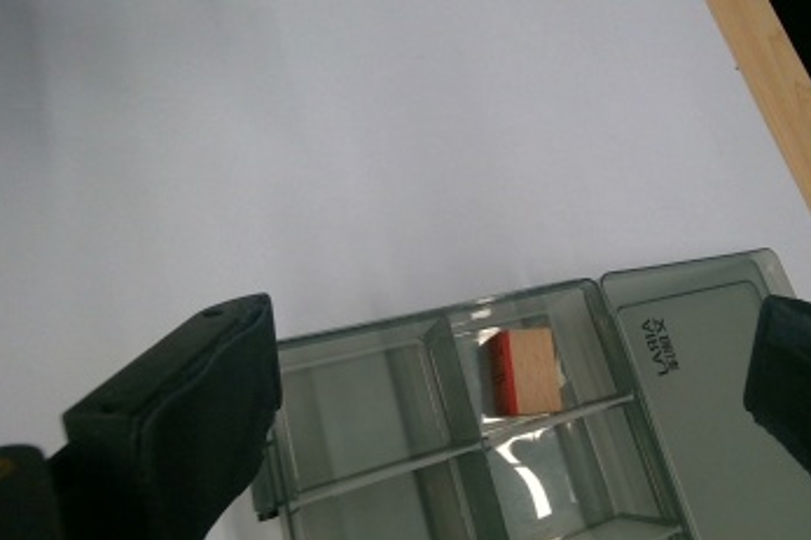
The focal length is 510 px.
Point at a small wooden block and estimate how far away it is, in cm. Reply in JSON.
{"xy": [520, 347], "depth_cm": 21.2}
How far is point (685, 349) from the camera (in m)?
0.240
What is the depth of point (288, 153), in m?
0.230
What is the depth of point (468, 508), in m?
0.197
